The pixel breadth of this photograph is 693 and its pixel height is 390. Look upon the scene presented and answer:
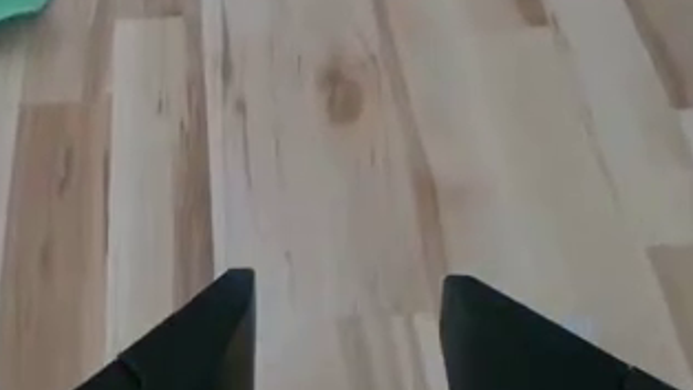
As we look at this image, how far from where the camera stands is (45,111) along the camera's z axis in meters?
0.324

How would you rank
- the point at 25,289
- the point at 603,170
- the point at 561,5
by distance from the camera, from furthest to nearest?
1. the point at 561,5
2. the point at 603,170
3. the point at 25,289

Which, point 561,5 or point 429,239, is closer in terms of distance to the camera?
point 429,239

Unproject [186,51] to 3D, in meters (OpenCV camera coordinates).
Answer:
(-0.080, -0.071, 0.349)

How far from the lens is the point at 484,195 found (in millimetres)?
324

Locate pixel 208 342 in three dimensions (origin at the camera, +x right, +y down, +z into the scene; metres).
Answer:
(-0.016, 0.017, 0.080)

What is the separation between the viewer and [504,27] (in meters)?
0.374

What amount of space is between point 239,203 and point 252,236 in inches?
0.68

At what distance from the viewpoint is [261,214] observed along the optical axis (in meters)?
0.308

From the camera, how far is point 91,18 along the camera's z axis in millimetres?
354

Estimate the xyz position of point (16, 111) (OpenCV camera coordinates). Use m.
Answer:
(-0.155, -0.039, 0.322)

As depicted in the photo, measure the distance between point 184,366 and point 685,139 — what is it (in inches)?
12.98

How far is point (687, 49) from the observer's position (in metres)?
0.378

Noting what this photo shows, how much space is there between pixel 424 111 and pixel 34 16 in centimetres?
20.3

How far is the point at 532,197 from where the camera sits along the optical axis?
32.6 centimetres

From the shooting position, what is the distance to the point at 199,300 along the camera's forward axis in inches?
3.68

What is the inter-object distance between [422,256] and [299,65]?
0.376 ft

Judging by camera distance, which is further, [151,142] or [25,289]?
[151,142]

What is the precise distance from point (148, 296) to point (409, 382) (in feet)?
0.357

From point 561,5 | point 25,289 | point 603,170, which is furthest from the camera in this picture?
point 561,5

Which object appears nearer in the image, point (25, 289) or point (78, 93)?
point (25, 289)

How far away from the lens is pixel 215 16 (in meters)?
0.361

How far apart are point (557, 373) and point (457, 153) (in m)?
0.263
